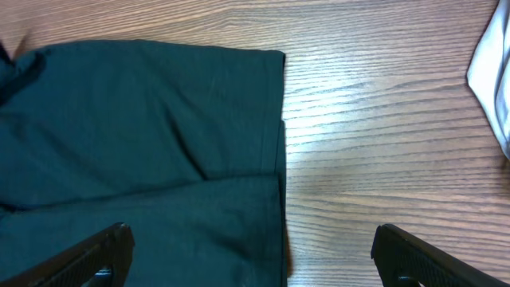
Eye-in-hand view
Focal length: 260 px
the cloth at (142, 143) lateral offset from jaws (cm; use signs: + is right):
-14.7
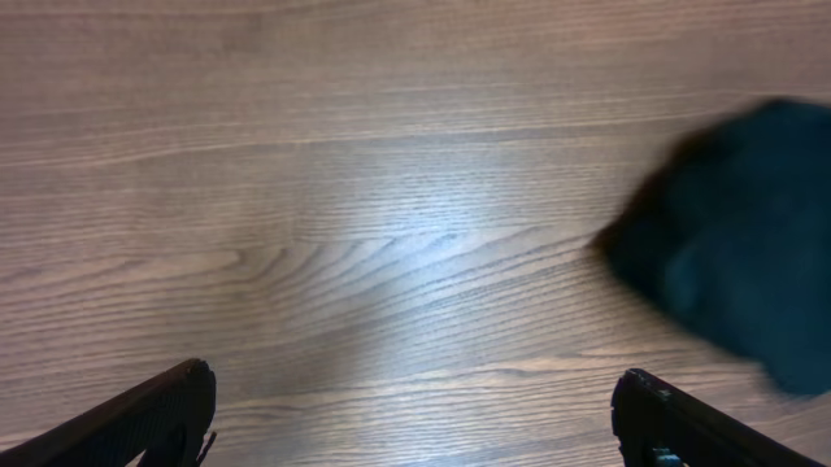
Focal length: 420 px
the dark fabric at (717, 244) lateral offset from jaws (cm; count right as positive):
25.0
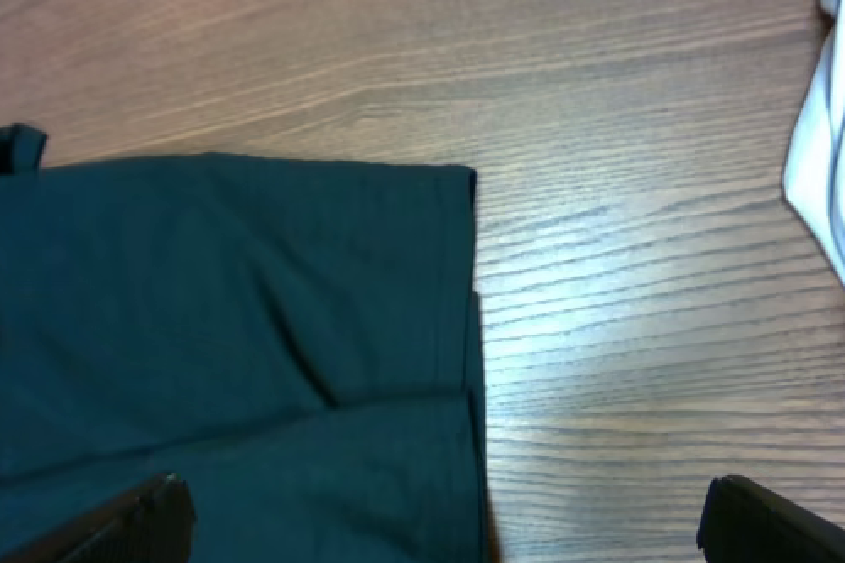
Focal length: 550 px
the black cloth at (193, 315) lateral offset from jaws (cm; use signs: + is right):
-18.2
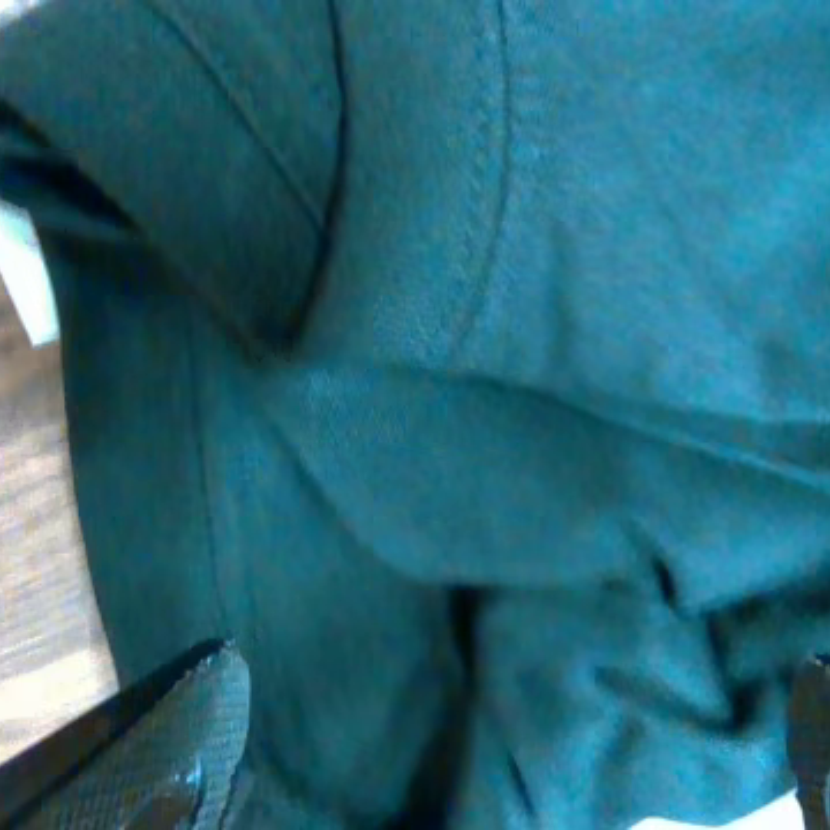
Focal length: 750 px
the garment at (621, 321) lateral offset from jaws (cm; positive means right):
1.6
